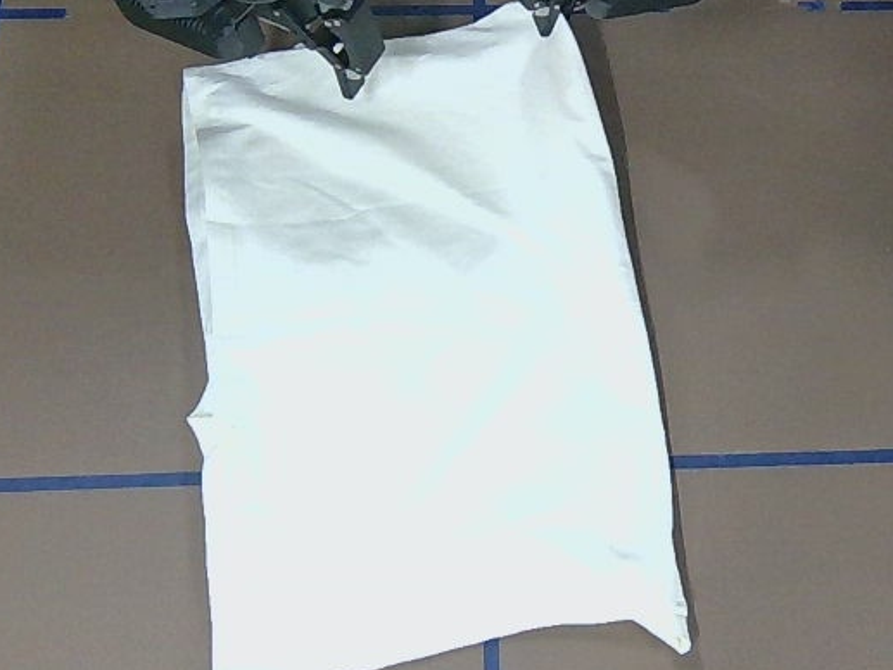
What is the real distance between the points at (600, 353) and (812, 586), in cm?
21.7
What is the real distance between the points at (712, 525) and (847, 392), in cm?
14.7
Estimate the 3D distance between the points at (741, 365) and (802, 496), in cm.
10.6
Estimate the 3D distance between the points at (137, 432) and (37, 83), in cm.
31.5
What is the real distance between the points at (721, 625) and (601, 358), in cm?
20.2
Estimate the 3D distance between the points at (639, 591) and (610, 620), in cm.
3.1
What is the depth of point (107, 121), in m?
0.932
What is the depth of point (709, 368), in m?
0.874
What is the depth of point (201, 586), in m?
0.790
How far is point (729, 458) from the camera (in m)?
0.842
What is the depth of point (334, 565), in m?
0.794
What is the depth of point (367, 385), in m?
0.848
